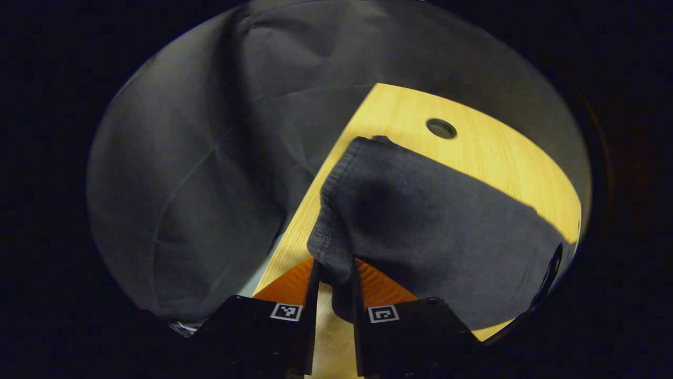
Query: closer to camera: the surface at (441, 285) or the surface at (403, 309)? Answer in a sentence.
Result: Checking the surface at (441, 285) against the surface at (403, 309), the one with less depth is the surface at (403, 309).
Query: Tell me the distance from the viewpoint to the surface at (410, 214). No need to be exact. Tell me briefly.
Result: The camera depth at the surface at (410, 214) is 14 cm.
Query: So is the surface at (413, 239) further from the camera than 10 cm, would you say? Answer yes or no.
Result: Yes.
